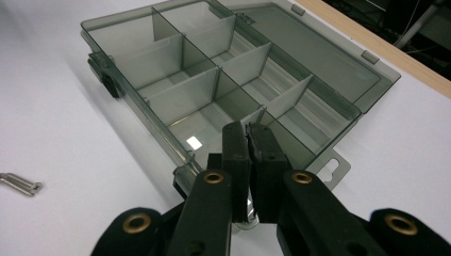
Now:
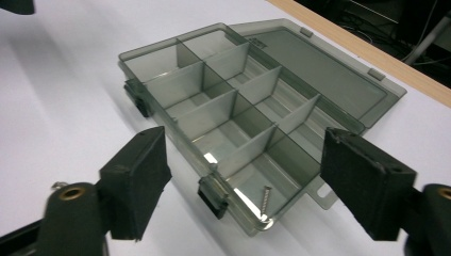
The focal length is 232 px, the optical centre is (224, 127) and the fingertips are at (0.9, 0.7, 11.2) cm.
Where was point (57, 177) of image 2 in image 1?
[4, 167]
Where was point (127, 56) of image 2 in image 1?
[91, 24]
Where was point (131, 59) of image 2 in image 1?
[96, 29]
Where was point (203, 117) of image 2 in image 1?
[181, 98]
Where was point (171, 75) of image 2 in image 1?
[145, 48]
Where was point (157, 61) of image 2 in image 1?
[129, 33]
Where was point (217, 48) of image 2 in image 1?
[200, 22]
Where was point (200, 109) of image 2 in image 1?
[177, 88]
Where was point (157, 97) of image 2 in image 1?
[127, 74]
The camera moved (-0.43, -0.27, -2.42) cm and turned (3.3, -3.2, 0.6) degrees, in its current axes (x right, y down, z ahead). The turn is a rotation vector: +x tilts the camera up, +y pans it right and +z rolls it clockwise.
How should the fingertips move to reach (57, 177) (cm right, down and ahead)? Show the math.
Match in image 1: (4, 167)
Lens distortion: small
Corrected for the turn = (4, 167) rotated by (-3.3, 3.2, -0.6) degrees = (26, 181)
Shift in x = 26 - 57 = -31 px
Pixels from centre = 26 - 224 = -198 px
Depth = (focal length · move right - pixels from centre · move ahead) / shift = (232 · (-0.43) - (-198) · (-2.42)) / (-31) = (-99.76 - 479.16) / (-31) = -578.92 / (-31) = 18.7 cm
Right of the camera ≈ -13.7 cm
Down from the camera ≈ 4.1 cm
From the fingertips = (right, down, depth) - fingertips = (-13.7, 4.1, 18.7) - (0.9, 0.7, 11.2) = (-14.6, 3.4, 7.5) cm
If I closed now, would that point be between the fingertips? no
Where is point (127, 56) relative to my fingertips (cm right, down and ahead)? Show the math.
Match in image 1: (91, 24)
Lens distortion: small
Corrected for the turn = (91, 24) rotated by (-3.3, 3.2, -0.6) degrees = (110, 44)
Shift in x = 110 - 127 = -17 px
Pixels from centre = 110 - 224 = -114 px
Depth = (focal length · move right - pixels from centre · move ahead) / shift = (232 · (-0.43) - (-114) · (-2.42)) / (-17) = (-99.76 - 275.88) / (-17) = -375.64 / (-17) = 22.1 cm
Right of the camera ≈ -9.4 cm
Down from the camera ≈ -6.8 cm
From the fingertips = (right, down, depth) - fingertips = (-9.4, -6.8, 22.1) - (0.9, 0.7, 11.2) = (-10.3, -7.5, 10.9) cm
If I closed now, would that point be between the fingertips? no
